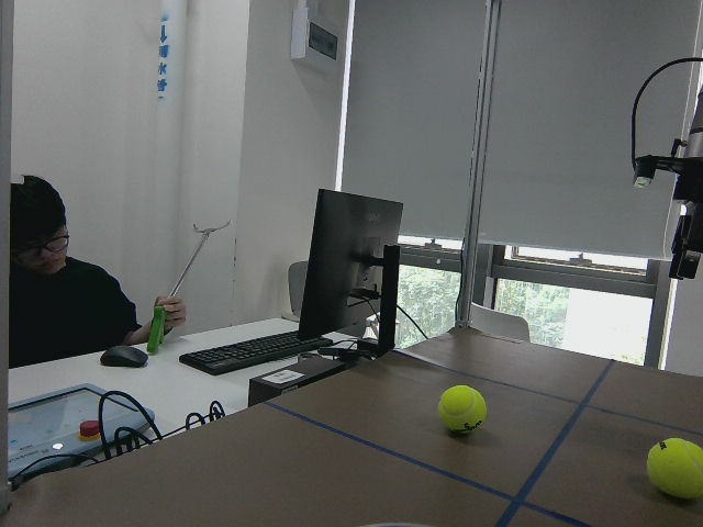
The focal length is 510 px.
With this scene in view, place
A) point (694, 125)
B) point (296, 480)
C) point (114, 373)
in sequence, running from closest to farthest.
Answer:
point (296, 480), point (694, 125), point (114, 373)

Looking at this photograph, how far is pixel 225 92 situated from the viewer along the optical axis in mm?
2395

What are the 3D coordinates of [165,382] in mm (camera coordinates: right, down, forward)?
(-407, 256, 1113)

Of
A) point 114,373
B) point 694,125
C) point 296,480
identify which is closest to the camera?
point 296,480

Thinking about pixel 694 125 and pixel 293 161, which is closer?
pixel 694 125

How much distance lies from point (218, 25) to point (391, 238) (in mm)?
1613

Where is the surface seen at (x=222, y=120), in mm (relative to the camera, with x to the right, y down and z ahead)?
(-610, -687, 2408)

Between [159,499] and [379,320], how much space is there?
806mm

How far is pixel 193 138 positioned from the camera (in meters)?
2.496

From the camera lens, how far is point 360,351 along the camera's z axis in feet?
4.358

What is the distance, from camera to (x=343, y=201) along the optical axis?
112.1cm

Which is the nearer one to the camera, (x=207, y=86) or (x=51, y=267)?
(x=51, y=267)

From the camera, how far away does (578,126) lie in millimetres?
2437

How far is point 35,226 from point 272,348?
686 mm

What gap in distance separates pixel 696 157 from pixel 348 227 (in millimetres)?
667

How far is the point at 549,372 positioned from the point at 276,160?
186.6cm

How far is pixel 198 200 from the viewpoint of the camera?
8.197ft

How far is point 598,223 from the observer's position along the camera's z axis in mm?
2424

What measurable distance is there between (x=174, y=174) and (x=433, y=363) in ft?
6.213

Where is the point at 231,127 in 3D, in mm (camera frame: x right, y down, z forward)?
(-563, -644, 2387)

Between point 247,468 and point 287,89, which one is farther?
point 287,89

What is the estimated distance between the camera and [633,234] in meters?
2.360

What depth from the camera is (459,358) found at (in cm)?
113.9
